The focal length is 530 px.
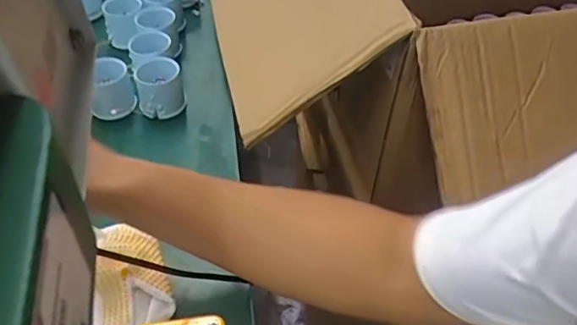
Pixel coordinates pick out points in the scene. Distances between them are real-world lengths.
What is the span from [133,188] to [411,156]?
0.30 m

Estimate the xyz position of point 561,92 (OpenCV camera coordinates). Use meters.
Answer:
(0.286, -0.073, 0.555)

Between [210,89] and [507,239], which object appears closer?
[507,239]

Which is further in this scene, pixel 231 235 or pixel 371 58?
pixel 371 58

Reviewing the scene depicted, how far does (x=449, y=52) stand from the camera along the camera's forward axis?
45.8cm

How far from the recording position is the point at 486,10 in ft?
3.80

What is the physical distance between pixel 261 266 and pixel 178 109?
11.84 inches

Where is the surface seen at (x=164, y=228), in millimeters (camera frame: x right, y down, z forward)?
(-94, 50, 402)

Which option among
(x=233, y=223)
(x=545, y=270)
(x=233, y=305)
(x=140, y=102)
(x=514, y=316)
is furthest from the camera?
(x=140, y=102)

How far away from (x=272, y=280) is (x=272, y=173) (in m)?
1.28

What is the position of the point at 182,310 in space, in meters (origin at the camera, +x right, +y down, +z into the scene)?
(-0.092, 0.128, 0.457)

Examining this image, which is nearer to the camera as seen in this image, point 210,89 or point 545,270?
point 545,270

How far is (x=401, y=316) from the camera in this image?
407mm

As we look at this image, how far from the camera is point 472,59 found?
18.34 inches

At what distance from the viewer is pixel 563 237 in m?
0.29

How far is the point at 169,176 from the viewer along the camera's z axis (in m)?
0.38

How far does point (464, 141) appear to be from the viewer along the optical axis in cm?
47.5

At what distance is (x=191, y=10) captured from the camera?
0.83 m

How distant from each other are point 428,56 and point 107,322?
0.35 meters

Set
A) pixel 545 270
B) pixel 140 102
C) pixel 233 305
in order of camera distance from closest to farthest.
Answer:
pixel 545 270 → pixel 233 305 → pixel 140 102

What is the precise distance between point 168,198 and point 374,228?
0.508 ft

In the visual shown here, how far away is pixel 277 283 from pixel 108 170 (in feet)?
0.50

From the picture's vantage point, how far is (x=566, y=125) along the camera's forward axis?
1.938 ft
